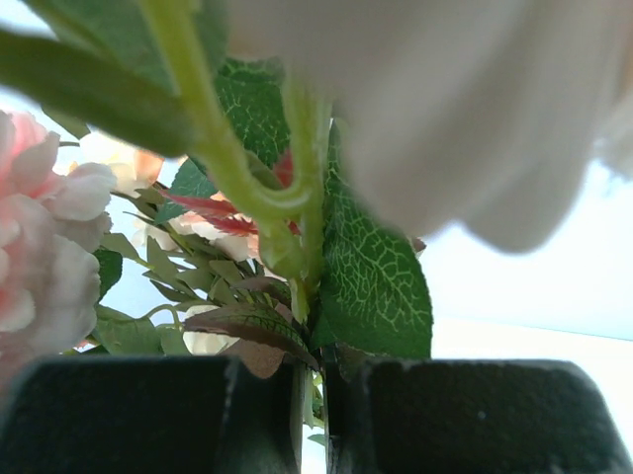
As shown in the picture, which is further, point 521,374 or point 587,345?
point 587,345

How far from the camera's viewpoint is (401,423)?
0.101 feet

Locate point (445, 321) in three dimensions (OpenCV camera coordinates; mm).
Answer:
(196, 121, 597)

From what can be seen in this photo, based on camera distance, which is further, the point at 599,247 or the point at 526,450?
the point at 599,247

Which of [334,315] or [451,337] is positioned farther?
[451,337]

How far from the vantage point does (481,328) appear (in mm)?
576

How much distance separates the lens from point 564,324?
52.9 centimetres

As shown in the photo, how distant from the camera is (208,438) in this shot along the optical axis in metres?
0.031

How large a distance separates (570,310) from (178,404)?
1.937 feet

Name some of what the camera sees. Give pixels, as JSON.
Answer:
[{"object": "green stem", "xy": [308, 388]}, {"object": "pink bloom", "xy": [35, 248]}]

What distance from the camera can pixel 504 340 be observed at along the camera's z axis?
0.556m

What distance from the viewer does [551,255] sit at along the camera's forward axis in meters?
0.449

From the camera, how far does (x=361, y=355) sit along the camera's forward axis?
7.8 centimetres

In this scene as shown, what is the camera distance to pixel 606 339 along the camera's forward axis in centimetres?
52.4

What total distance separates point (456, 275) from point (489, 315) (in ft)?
0.323

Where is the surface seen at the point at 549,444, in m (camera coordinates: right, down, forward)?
(0.018, 0.016, 0.030)

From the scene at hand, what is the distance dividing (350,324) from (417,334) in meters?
0.016
